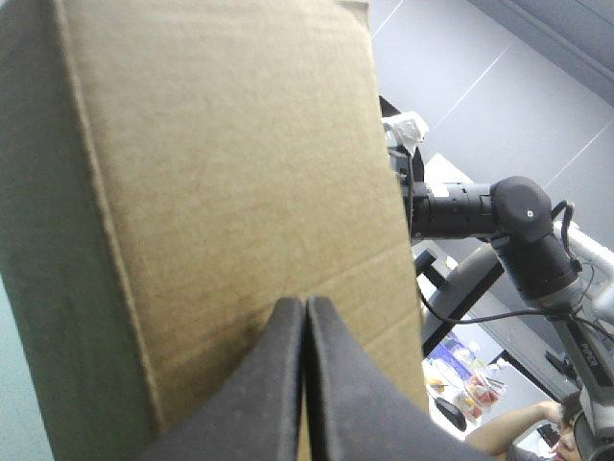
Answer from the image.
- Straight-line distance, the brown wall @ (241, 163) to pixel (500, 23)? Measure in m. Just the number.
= 2.78
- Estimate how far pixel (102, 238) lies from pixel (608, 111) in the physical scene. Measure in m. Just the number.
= 2.84
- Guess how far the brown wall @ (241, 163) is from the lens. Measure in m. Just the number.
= 0.12
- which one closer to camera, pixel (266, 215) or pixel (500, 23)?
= pixel (266, 215)
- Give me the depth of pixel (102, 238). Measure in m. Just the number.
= 0.09
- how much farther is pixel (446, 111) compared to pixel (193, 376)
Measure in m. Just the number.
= 2.51
